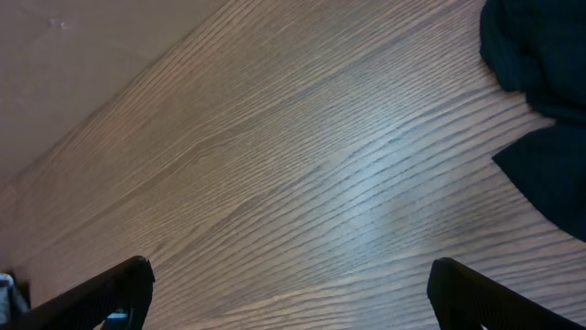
Query: Gripper vs the cloth @ column 532, row 28 in the camera picture: move up or move down to point straight at it? Reply in plain English.
Result: Go up.
Query: How much farther forward along the tool axis is the cloth @ column 532, row 28 than the fingertips? Reply in plain English.
Result: 19.7 centimetres ahead.
Query: To get my fingers lined up with the cloth @ column 532, row 28, which way and how far do I move sideways? Reply in plain English.
Result: Probably 19.8 centimetres to the right.
